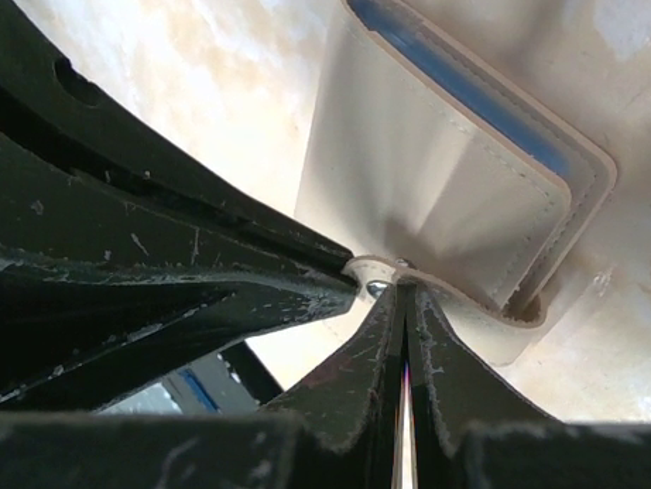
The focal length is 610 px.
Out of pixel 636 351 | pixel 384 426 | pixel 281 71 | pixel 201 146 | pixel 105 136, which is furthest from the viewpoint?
pixel 201 146

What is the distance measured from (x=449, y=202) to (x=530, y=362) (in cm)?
5.9

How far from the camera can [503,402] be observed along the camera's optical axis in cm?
7.9

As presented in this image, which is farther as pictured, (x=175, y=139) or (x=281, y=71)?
(x=175, y=139)

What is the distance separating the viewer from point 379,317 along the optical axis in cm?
12.0

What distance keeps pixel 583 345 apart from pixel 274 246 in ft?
0.263

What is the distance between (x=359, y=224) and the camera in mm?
163

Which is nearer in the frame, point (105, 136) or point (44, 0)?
point (105, 136)

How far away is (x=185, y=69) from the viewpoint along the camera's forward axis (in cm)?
24.3

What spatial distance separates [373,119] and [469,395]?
7.9 centimetres

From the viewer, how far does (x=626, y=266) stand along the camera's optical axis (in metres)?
0.126

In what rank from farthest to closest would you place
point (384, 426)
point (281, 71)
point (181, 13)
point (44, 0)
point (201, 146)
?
point (44, 0) → point (201, 146) → point (181, 13) → point (281, 71) → point (384, 426)

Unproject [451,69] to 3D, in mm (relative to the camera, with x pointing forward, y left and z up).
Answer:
(133, -28, 39)

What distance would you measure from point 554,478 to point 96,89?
0.337 ft

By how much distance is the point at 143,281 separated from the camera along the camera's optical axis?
106 mm

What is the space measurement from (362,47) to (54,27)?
25.5 cm

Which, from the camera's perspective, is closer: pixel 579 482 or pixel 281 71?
pixel 579 482

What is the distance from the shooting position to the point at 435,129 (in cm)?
12.9

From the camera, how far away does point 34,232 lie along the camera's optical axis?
89mm

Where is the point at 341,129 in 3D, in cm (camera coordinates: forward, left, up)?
(15.4, -0.4, 2.9)

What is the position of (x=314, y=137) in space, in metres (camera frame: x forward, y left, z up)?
(0.167, 0.003, 0.029)

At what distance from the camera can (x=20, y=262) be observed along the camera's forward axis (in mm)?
86

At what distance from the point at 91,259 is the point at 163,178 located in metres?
0.024
